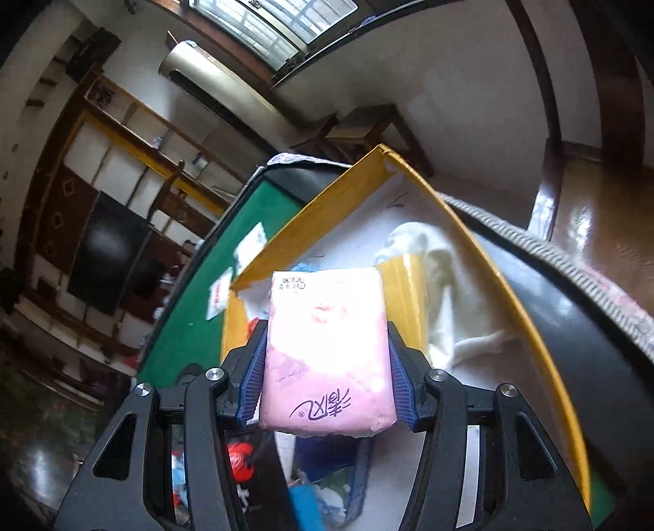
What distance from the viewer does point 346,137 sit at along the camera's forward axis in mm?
1162

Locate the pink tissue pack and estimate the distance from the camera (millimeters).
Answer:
(327, 334), 101 millimeters

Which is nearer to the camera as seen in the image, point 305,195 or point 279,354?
point 279,354

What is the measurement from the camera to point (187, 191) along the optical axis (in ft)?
6.789

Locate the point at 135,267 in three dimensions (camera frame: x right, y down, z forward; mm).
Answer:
(-2045, -6, 2203)

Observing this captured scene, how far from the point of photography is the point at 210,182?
2.139m

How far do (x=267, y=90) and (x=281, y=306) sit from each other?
7.211ft

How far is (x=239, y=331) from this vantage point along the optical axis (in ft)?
0.849

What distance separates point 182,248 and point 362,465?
104.29 inches

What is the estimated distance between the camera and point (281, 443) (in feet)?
0.562

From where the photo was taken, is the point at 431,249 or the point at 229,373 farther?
the point at 431,249

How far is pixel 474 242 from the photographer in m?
0.102

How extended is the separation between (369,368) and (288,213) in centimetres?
31.8

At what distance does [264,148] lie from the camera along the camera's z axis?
1.904 m

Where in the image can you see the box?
(514,293)

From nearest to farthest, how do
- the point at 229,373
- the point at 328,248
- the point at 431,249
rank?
the point at 229,373 < the point at 431,249 < the point at 328,248

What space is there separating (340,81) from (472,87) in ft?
2.482

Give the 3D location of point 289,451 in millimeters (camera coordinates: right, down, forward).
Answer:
(-27, 147, 162)

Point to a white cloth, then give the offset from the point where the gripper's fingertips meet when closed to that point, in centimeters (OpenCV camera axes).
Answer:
[445, 286], offset (6.6, -2.6, -0.1)

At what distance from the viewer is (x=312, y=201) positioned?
0.752ft
